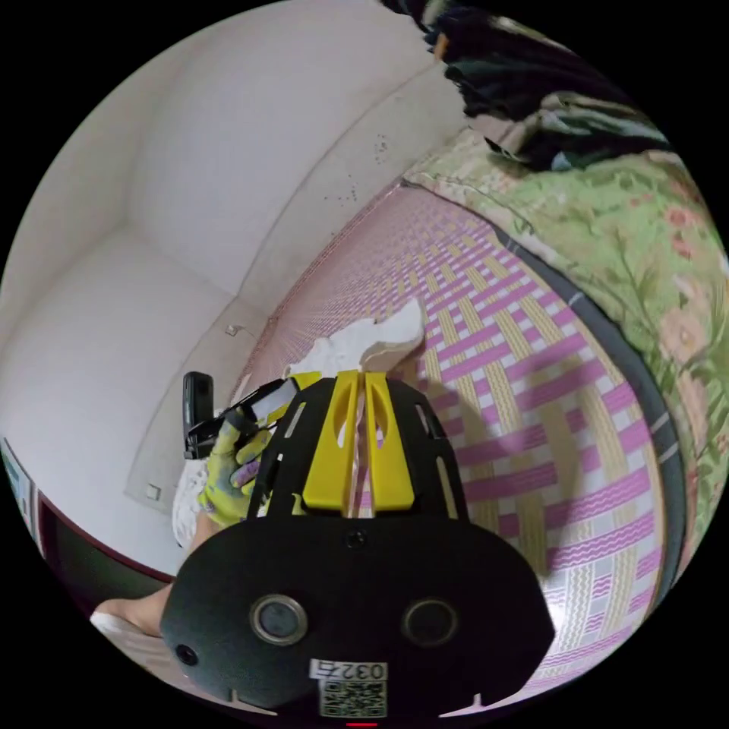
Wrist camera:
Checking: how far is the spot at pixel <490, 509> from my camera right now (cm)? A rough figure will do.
12cm
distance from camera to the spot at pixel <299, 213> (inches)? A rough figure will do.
48in
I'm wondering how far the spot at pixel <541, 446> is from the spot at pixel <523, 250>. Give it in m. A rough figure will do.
0.22m
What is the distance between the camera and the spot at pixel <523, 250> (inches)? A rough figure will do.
7in
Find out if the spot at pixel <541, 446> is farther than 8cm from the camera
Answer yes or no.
yes
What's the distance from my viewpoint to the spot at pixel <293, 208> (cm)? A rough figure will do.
118cm
